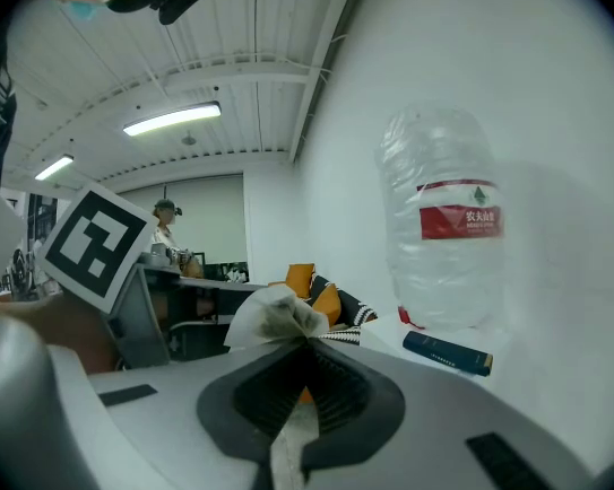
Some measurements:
What's the 3D distance the surface at [157, 198] to the surface at [448, 151]? Tell me briefly. Close to 14 ft.
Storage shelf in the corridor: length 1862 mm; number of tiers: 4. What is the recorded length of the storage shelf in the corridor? The recorded length of the storage shelf in the corridor is 1862 mm.
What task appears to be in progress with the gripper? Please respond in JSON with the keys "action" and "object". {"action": "holding or picking up", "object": "crumpled whitish paper or tissue"}
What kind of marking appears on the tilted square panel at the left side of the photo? A black-and-white fiducial marker pattern
Please tell me whether the crumpled paper at [273, 315] or the surface at [344, 217] is farther from the camera. Tell me briefly. the surface at [344, 217]
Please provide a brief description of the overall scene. The photo shows a white-walled indoor room with a ribbed ceiling and bright strip lights, seen through a wide-angle lens above a gripper. A large clear bottle with a red and white label stands on the right near a small dark object, while a crumpled whitish item is at the gripper's tips. In the background, a person wearing a cap stands behind desks, and orange and patterned cushions are visible.
